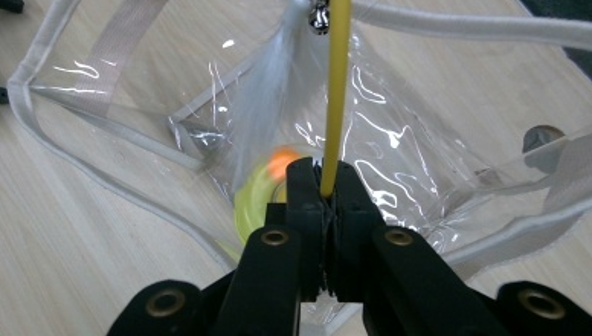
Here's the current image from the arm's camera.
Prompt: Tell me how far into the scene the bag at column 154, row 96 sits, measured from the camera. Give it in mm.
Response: 317

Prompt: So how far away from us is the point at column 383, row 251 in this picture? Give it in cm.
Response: 6.9

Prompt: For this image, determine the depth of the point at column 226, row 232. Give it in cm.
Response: 30.7

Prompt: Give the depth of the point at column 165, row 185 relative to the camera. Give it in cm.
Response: 31.0

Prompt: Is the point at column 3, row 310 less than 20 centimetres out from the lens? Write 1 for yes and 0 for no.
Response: 0

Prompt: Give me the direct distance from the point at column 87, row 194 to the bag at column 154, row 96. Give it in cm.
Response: 11.2

